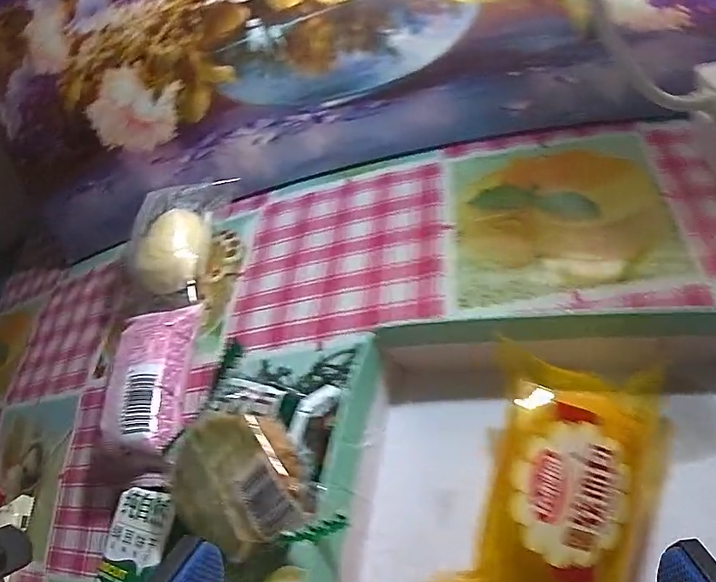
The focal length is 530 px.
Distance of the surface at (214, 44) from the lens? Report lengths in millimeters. That's 309 mm.
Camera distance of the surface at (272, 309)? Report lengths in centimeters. I'd say 29 cm.
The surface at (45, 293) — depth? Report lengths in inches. 17 in from the camera.
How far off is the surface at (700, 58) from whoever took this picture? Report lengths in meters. Maybe 0.24 m.
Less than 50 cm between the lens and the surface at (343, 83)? Yes.
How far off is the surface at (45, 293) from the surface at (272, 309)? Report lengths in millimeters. Somewhere around 300 mm.
